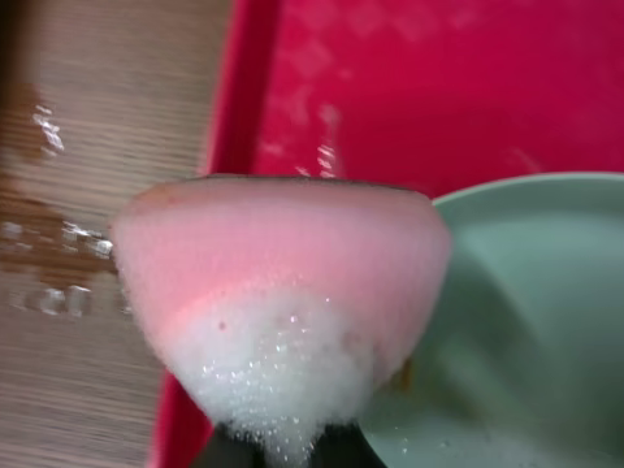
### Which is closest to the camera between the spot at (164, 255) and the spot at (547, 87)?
the spot at (164, 255)

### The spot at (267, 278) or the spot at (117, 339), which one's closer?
the spot at (267, 278)

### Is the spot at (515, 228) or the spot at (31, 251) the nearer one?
the spot at (515, 228)

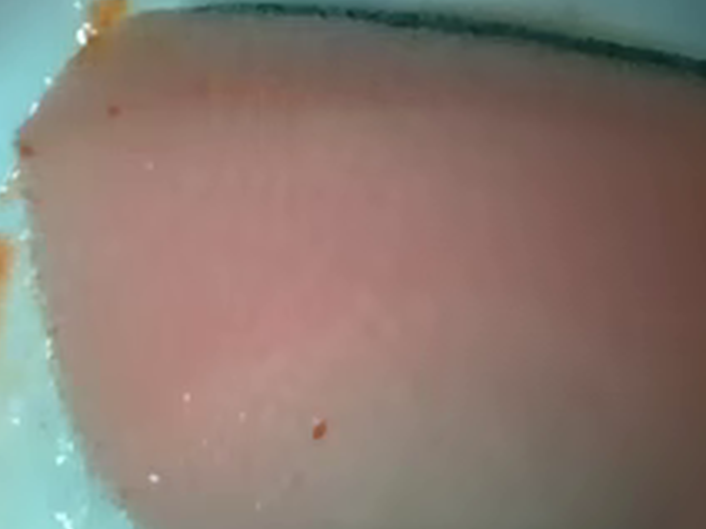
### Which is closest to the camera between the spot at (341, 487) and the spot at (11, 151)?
the spot at (341, 487)

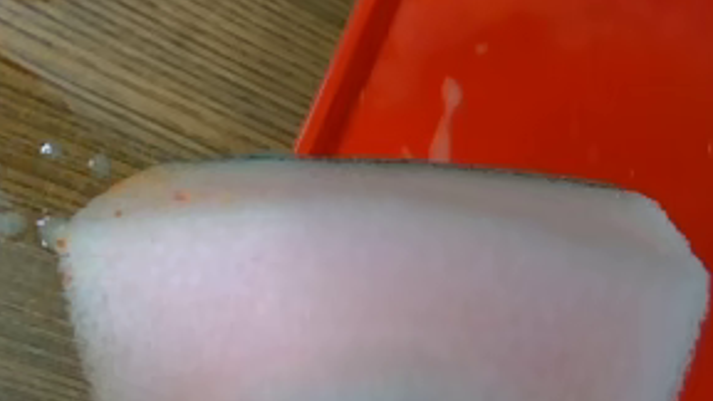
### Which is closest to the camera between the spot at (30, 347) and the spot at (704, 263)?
the spot at (30, 347)

